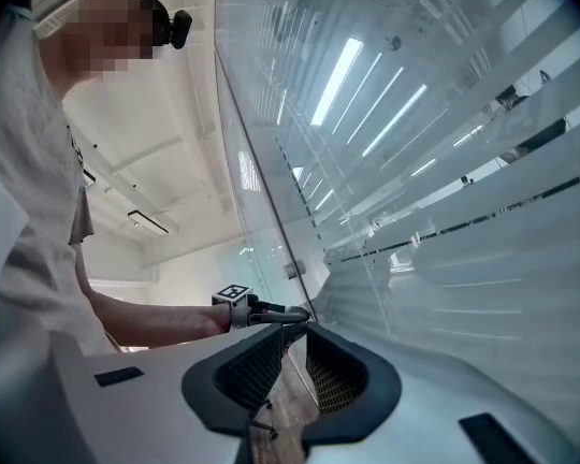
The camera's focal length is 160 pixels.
- depth from camera for the spot at (173, 155)
In centimetres, please. No need to be exact.
- 231 centimetres
- The spot at (180, 188) or the spot at (176, 266), which one's closer?
- the spot at (180, 188)
- nearer the camera? the spot at (209, 149) or the spot at (202, 295)
- the spot at (209, 149)
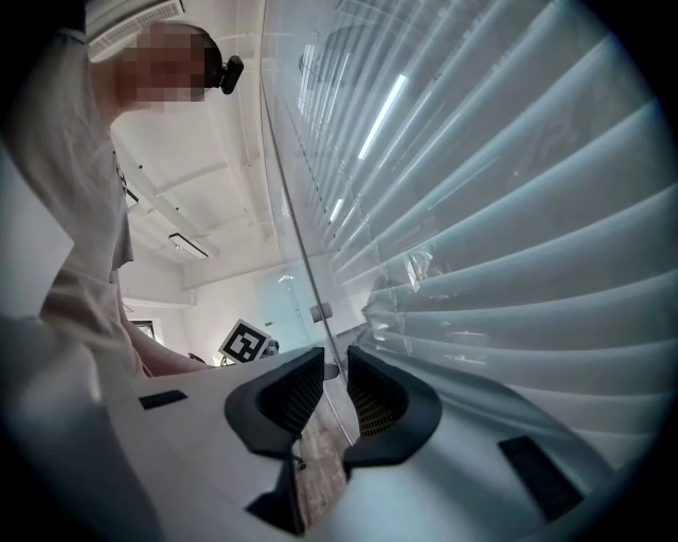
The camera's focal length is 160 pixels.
- depth from camera for the spot at (263, 199)
In centimetres, please. No need to be exact.
- 313 centimetres
- The spot at (238, 140) or the spot at (278, 303), which one's closer?
- the spot at (238, 140)
- nearer the camera? the spot at (196, 191) or the spot at (265, 264)
- the spot at (196, 191)
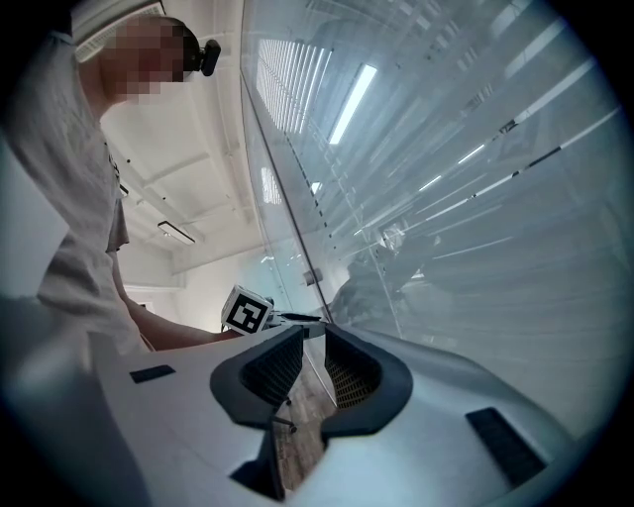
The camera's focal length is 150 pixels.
- depth from camera for the spot at (319, 231)
In centimetres, please. No need to be exact.
- 30 centimetres
- The spot at (206, 327) or the spot at (361, 269), which one's closer?
- the spot at (361, 269)
- nearer the camera? the spot at (233, 188) or the spot at (368, 315)
- the spot at (368, 315)
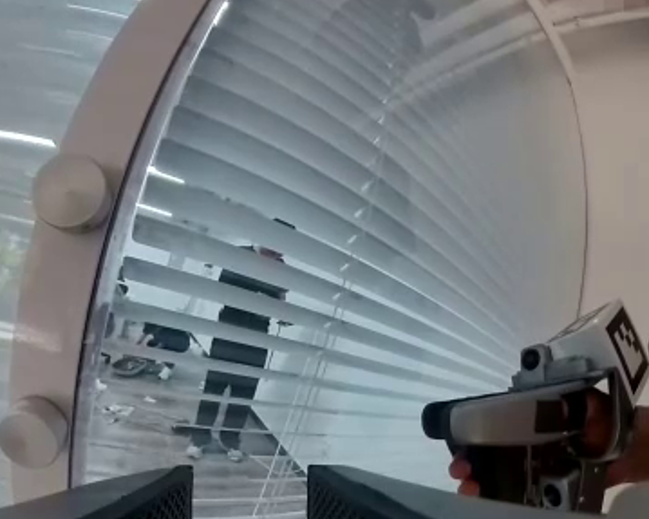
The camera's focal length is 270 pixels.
- depth from camera for the spot at (158, 116)
In centimetres, please. No need to be exact.
- 12 centimetres
- The spot at (405, 261) or the spot at (494, 292), which one's closer?
- the spot at (405, 261)
- nearer the camera? the spot at (53, 413) or the spot at (353, 105)
- the spot at (53, 413)
